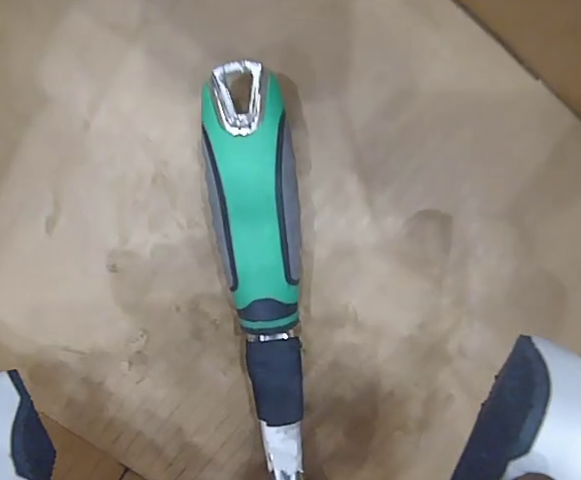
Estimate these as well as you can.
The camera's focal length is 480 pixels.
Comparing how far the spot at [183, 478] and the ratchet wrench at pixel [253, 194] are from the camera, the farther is the spot at [183, 478].
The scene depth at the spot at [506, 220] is 18.5 cm.
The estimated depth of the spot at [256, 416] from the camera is 19.8 cm.
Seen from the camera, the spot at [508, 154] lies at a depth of 18.0 cm.
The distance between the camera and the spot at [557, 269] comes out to 18.7 cm.
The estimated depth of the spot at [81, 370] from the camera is 19.5 cm.
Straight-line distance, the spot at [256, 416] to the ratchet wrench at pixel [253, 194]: 9.8 cm.
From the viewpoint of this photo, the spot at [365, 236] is 18.7 cm away.
